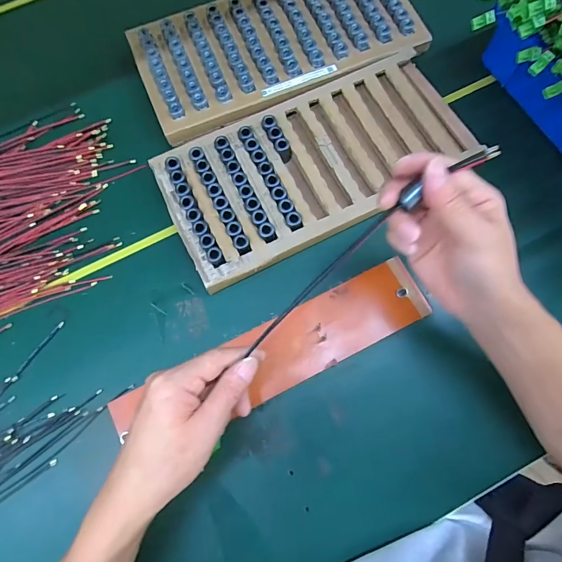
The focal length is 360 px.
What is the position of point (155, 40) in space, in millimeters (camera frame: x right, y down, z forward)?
(-163, -312, 473)

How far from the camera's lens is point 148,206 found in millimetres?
449

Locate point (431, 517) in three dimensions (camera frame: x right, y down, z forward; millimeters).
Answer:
(144, 226, 347)

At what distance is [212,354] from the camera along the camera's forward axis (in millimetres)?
297

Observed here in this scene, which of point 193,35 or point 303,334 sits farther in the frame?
point 193,35

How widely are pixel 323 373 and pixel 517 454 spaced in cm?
19.7

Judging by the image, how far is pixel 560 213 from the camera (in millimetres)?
438

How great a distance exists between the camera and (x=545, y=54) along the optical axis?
0.369 metres

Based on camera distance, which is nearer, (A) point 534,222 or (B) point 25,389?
(B) point 25,389

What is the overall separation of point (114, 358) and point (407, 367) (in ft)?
1.031

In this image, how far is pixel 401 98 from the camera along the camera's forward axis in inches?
17.95

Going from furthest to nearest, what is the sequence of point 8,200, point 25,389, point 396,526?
point 8,200
point 25,389
point 396,526

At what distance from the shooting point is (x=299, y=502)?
35.6 centimetres

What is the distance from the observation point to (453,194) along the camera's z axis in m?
0.266

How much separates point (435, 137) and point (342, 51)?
0.162 meters

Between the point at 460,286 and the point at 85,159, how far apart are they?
0.448 meters

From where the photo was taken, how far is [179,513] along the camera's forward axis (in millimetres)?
347

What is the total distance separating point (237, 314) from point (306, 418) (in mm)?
133

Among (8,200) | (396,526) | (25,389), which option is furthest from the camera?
(8,200)

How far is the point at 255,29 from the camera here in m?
0.477

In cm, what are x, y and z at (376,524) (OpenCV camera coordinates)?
(9.1, 23.2, 34.8)

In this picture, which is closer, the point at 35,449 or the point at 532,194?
the point at 35,449

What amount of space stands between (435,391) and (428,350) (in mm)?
42
